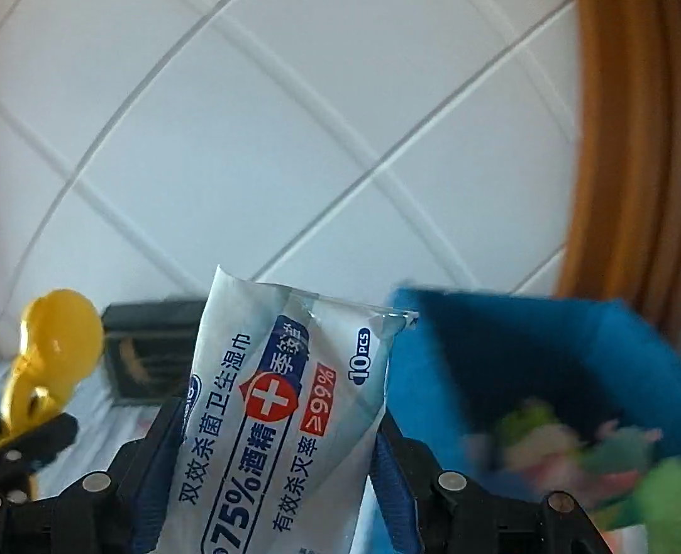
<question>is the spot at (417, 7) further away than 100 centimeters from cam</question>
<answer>No</answer>
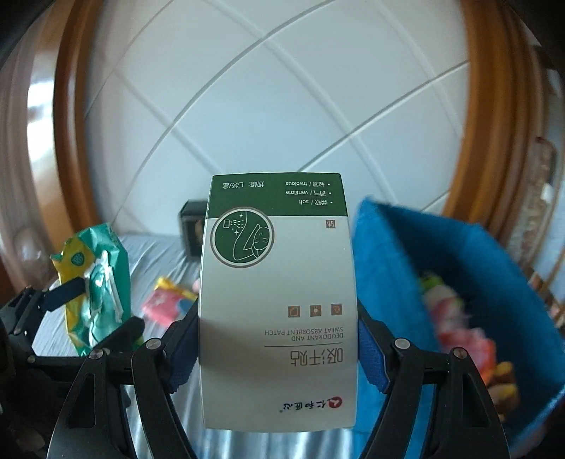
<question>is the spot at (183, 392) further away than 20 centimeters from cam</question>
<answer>Yes</answer>
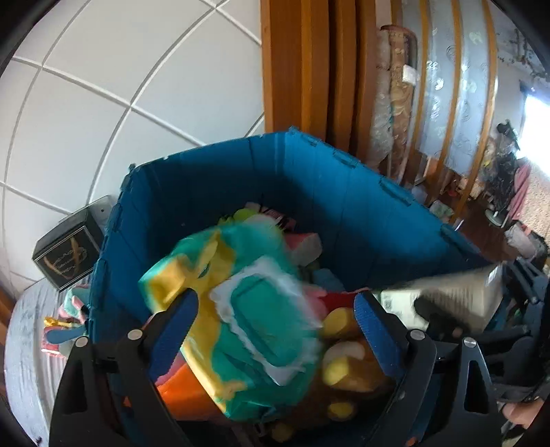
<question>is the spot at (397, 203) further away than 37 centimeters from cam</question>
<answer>No</answer>
